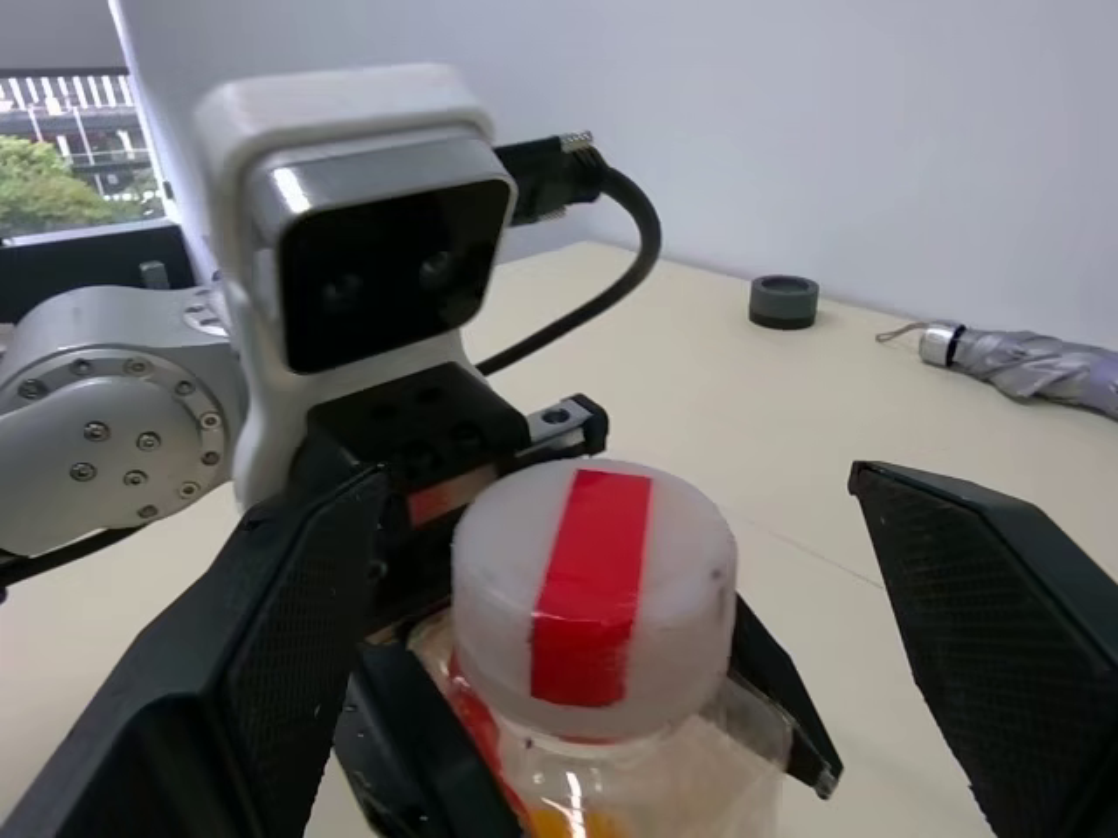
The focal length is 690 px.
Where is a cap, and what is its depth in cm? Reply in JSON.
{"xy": [596, 566], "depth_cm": 9.0}
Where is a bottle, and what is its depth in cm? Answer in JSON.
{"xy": [577, 655], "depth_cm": 8.4}
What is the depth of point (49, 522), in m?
0.182
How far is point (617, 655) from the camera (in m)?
0.084
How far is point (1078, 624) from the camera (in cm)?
6.1
